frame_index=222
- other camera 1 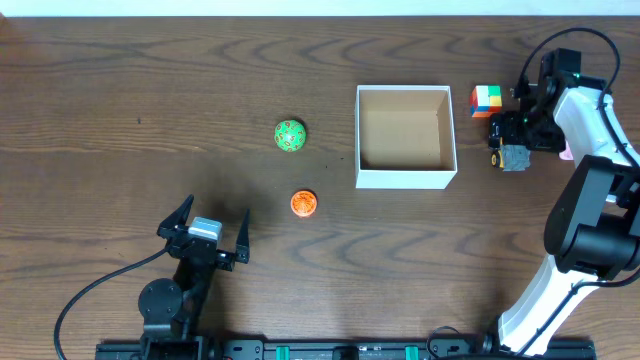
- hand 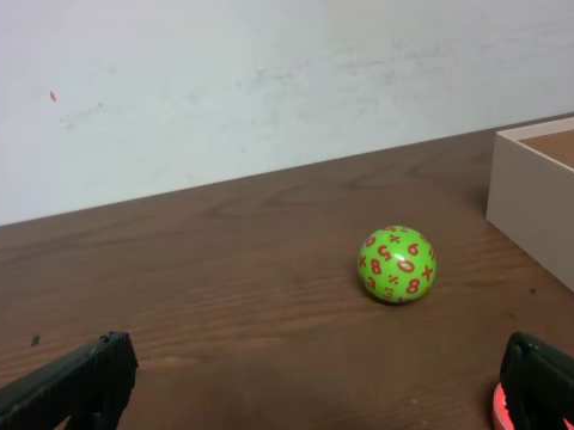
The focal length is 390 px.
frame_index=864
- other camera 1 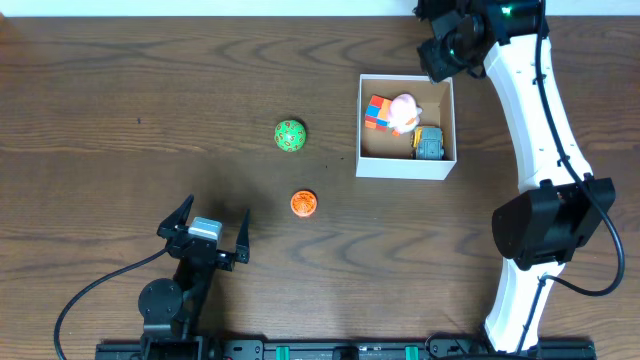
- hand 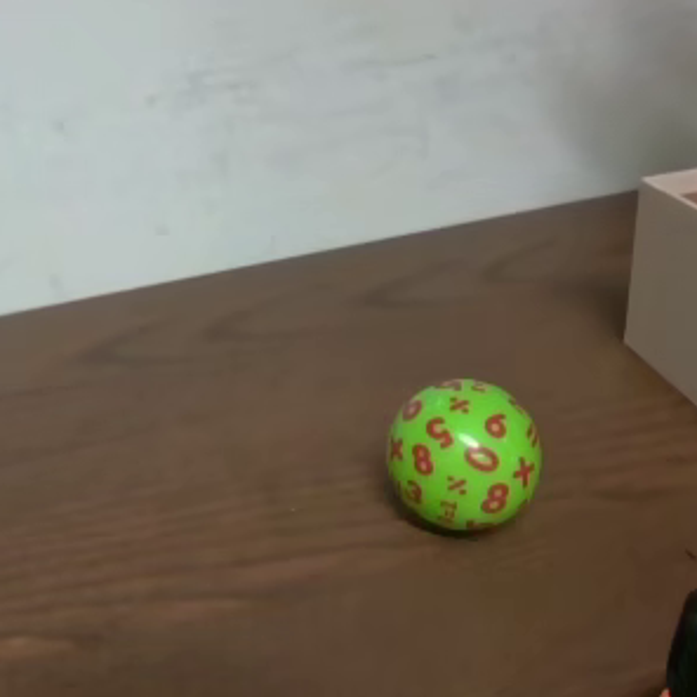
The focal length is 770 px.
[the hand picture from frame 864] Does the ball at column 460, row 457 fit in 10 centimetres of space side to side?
Yes
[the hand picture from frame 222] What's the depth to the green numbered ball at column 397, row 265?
~30.9 centimetres
